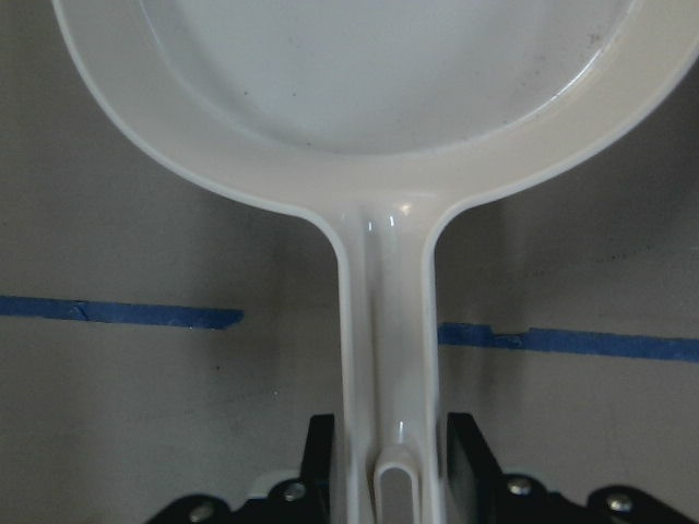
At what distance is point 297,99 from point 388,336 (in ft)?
0.357

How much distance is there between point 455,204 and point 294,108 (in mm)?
91

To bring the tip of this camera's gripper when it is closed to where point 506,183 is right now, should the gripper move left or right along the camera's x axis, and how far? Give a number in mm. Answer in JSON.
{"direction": "right", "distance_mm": 35}

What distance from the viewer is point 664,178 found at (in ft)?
0.650

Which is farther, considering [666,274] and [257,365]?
[257,365]

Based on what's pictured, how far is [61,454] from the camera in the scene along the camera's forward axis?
0.854 ft

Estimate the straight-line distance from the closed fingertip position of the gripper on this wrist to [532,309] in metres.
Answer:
0.092

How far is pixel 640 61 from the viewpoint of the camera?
0.548 ft

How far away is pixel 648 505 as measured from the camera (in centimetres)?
10.2

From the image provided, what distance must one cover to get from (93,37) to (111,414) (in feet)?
0.576

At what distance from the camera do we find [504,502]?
0.107 m

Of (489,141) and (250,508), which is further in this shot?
(489,141)

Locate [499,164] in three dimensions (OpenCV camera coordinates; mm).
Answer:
(49, -33, 169)

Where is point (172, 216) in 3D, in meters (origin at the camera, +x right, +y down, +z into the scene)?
(-0.081, -0.020, 0.228)

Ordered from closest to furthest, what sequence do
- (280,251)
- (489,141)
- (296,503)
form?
(296,503) < (489,141) < (280,251)

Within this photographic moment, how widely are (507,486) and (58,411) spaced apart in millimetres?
233

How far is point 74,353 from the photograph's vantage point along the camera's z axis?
0.814 feet

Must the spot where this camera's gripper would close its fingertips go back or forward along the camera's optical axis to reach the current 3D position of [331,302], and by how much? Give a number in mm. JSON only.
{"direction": "forward", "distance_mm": 66}

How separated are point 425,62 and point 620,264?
0.372 ft

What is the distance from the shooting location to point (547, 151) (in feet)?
0.529

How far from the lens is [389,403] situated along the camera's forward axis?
156 mm

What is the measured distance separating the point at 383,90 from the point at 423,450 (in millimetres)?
136

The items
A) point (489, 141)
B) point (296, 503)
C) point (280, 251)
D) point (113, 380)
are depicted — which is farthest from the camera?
point (113, 380)

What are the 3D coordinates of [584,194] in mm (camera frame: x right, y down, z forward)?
(93, -27, 203)

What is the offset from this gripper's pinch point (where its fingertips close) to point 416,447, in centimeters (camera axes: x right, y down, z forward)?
(0.8, -0.1, -0.5)

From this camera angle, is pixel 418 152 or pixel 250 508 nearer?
pixel 250 508

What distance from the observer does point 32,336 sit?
250 mm
